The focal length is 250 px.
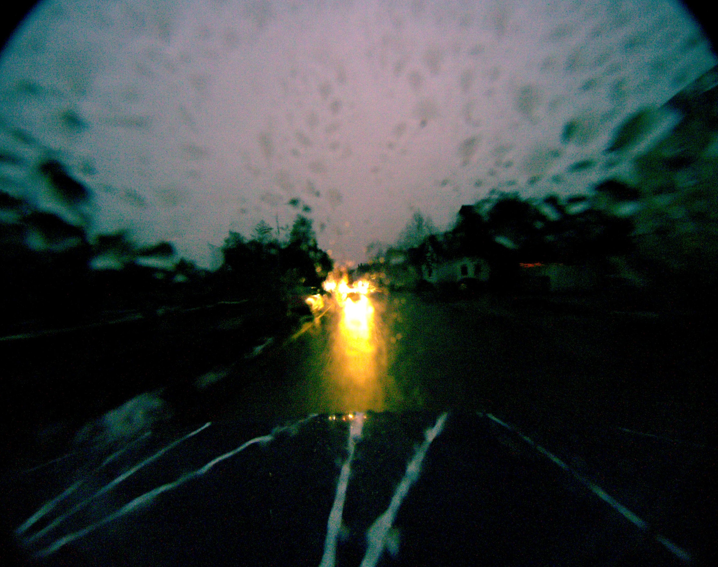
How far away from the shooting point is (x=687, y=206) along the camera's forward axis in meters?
11.5

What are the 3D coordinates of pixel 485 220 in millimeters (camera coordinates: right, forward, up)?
(10572, 20982, 5181)

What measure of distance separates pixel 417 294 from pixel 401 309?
56.1 ft

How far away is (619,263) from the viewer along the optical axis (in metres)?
19.8

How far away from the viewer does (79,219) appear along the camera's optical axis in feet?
22.4

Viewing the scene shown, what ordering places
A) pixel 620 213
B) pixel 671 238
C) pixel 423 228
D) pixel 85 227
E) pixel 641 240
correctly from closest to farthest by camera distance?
pixel 85 227
pixel 671 238
pixel 641 240
pixel 620 213
pixel 423 228

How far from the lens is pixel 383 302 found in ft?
71.7

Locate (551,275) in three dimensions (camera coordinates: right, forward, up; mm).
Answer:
(14501, 18899, 557)

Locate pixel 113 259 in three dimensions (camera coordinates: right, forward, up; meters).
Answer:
(-16.76, 17.43, 1.59)

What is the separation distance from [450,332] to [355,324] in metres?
3.77

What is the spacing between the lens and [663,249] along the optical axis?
490 inches

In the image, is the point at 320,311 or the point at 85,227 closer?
the point at 85,227

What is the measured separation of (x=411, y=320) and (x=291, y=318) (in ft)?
16.9

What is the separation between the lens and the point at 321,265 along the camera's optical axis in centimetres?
3944

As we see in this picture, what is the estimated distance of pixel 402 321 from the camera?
10919mm

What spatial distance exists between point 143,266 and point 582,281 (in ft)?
102

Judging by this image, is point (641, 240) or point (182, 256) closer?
point (641, 240)

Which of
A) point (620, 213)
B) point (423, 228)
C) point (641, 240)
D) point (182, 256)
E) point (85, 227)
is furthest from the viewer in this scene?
point (182, 256)

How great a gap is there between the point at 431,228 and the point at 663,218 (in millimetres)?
21492

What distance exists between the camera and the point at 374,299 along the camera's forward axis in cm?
2528

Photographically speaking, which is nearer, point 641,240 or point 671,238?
point 671,238

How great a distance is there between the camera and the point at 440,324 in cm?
1007

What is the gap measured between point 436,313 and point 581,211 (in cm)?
1765
